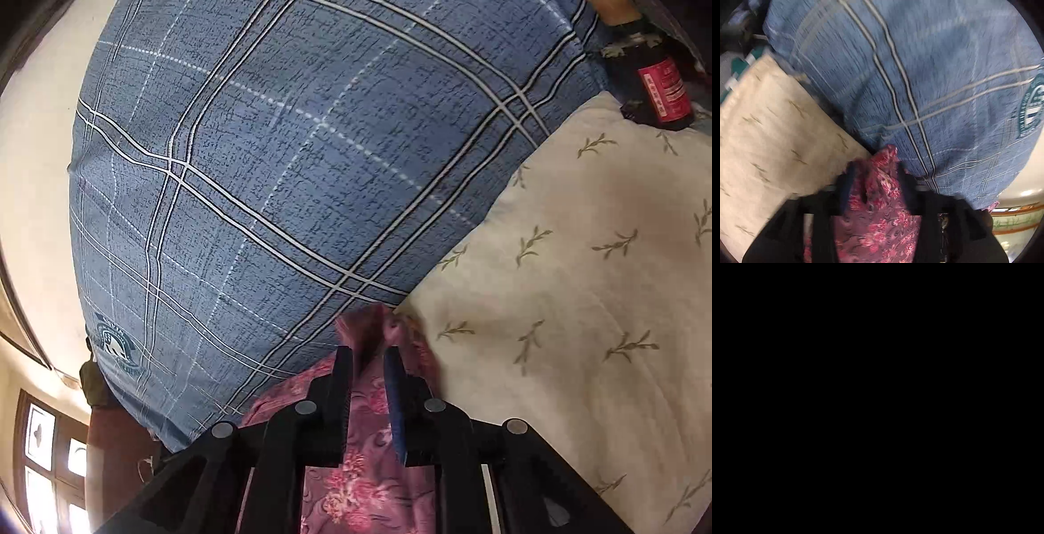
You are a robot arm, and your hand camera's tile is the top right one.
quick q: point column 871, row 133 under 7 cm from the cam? No.
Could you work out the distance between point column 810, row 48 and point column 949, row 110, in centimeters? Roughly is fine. 16 cm.
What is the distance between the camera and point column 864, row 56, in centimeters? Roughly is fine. 9 cm.
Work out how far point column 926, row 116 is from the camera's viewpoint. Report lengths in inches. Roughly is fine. 5 in.
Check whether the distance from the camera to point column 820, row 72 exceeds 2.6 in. Yes.
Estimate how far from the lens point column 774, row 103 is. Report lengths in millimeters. 97 mm.
